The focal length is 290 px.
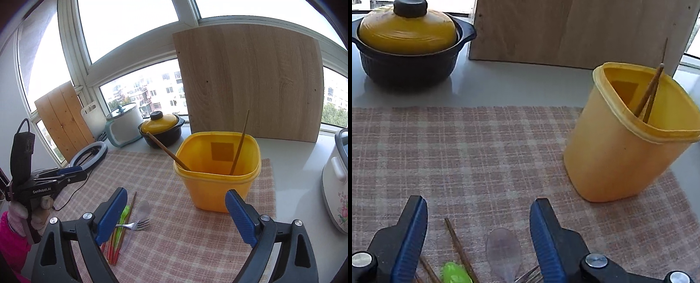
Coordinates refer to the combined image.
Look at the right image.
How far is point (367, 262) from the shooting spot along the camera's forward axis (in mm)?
70

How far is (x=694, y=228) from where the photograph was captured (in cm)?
38.2

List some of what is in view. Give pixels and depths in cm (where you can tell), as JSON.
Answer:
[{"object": "yellow container", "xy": [632, 144], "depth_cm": 27.4}, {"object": "yellow lid", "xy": [409, 41], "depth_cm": 34.0}, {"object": "clear spoon", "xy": [504, 251]}, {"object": "green spoon", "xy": [459, 282], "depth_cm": 24.1}]

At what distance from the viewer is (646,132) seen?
0.257 meters

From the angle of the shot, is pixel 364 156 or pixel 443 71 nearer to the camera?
pixel 364 156

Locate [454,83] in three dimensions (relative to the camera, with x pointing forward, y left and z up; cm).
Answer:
(44.4, 11.1, 9.2)

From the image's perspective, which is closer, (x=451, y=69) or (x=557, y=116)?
(x=451, y=69)

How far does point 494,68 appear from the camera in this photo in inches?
19.84

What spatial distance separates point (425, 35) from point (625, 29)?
417 mm

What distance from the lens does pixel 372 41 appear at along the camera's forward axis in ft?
1.078

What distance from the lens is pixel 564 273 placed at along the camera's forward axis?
76mm

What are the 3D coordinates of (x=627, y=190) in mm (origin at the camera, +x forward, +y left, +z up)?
(353, -131, -62)

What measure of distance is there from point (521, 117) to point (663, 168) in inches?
8.41

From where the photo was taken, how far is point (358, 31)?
0.337 meters

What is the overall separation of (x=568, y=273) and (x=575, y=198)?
0.287 meters

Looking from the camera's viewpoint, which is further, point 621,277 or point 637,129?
point 637,129

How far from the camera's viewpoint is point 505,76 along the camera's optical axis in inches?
19.55

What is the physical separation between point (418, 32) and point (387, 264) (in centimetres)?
34.6
